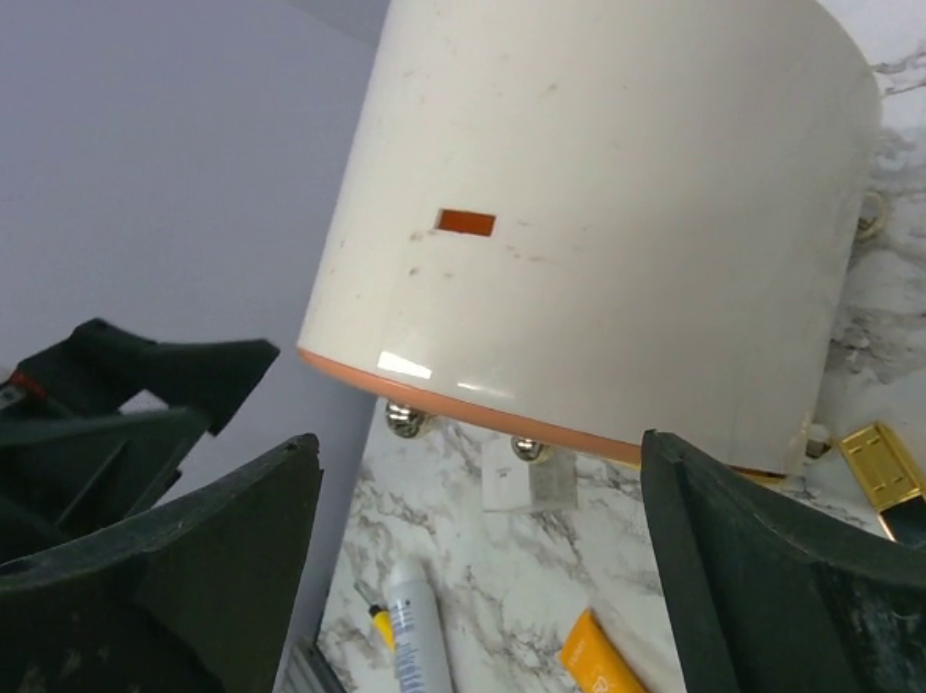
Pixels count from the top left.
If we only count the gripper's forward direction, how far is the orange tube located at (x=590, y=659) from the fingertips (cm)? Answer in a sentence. The fingertips would draw even with the orange tube located at (x=590, y=659) after a forward move of 3.6 cm.
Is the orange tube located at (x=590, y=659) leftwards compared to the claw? no
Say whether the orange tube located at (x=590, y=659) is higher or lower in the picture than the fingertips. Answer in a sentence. The orange tube located at (x=590, y=659) is lower in the picture.
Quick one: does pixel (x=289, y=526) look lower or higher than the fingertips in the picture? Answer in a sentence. In the picture, pixel (x=289, y=526) appears lower than the fingertips.
